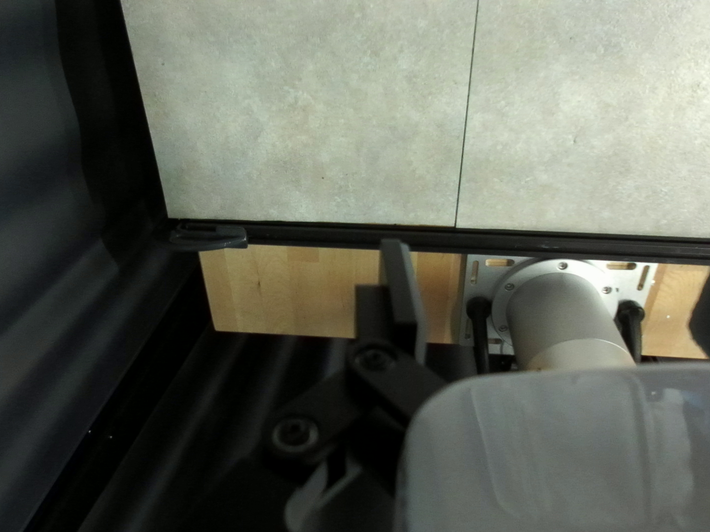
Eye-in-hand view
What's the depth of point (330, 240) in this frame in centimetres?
54.6
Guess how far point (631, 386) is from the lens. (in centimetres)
8.0
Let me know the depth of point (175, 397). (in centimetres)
85.2
